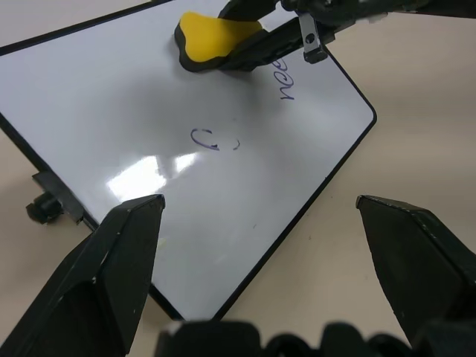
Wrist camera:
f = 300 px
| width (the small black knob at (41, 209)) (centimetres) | 1.5 |
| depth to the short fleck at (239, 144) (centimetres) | 21.6 |
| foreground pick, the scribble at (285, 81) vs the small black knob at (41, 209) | small black knob |
